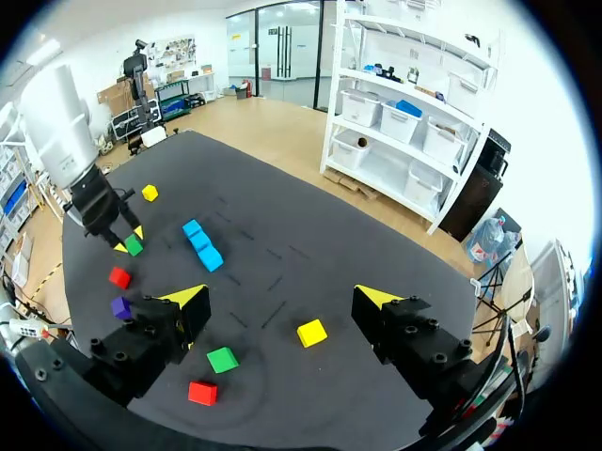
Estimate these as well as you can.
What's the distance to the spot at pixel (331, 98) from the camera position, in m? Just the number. 1.283
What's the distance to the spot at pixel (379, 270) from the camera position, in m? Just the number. 0.336
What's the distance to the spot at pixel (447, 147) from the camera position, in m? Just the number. 0.924
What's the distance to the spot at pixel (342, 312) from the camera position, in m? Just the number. 0.284
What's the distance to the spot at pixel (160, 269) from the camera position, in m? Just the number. 0.317
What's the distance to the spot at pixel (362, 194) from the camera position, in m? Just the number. 1.620
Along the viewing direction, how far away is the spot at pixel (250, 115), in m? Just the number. 2.873
